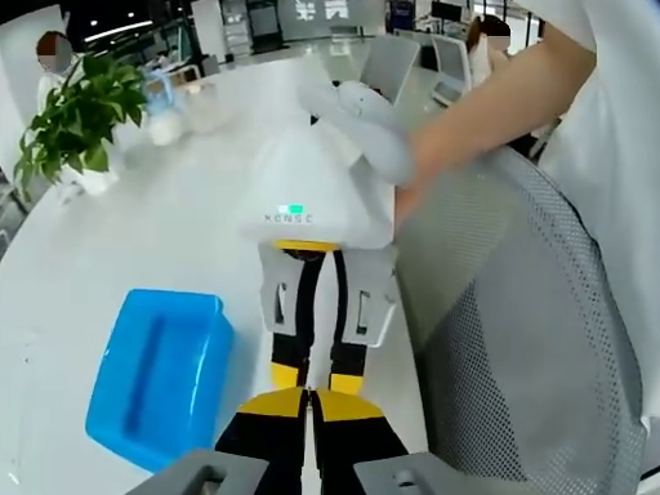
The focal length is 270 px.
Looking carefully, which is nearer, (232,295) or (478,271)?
(478,271)

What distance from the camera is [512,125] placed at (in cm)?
17.9

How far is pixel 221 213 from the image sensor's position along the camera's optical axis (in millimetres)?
382

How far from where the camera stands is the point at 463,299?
26.7 centimetres

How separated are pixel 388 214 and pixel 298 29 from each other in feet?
20.418

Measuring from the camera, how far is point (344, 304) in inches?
6.44

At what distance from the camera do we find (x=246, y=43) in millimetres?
4197

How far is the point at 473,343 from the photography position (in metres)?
0.241

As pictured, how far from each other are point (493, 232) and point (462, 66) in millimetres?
1448

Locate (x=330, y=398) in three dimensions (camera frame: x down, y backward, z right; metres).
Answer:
(0.061, -0.098, 0.001)

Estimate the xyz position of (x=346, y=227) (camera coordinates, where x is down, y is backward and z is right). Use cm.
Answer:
(-0.7, -9.8, 0.6)

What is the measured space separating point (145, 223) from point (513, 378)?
54.9 centimetres

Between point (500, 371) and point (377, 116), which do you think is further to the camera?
point (500, 371)

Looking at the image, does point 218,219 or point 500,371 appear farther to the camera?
point 218,219

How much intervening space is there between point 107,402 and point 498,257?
1.334ft

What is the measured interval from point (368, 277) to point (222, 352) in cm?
16.1

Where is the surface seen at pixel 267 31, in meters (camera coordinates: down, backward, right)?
(-4.453, -4.167, -1.184)

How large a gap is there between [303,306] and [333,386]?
5.8 centimetres

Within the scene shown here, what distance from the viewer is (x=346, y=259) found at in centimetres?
16.0

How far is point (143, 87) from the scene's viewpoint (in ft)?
1.484

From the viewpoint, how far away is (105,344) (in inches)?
9.46

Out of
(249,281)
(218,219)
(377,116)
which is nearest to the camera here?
(377,116)

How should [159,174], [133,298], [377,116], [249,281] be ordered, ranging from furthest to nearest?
[159,174] → [249,281] → [133,298] → [377,116]
